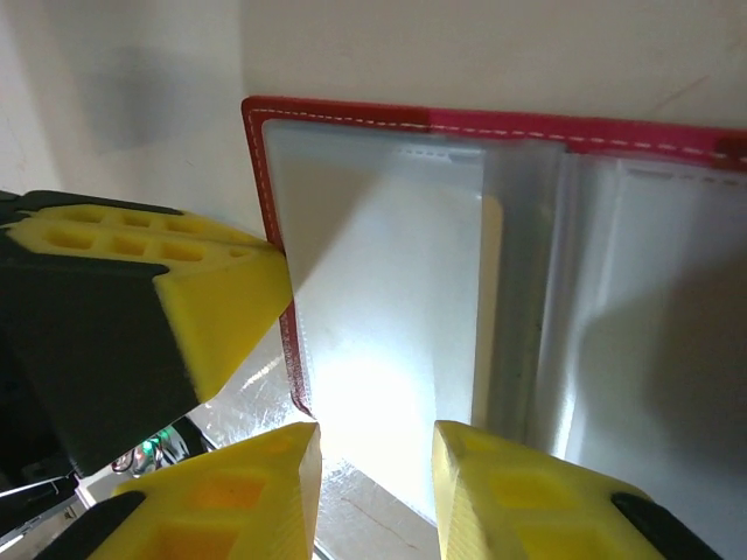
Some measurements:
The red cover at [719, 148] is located 0.075 m from the end effector's fingertips.
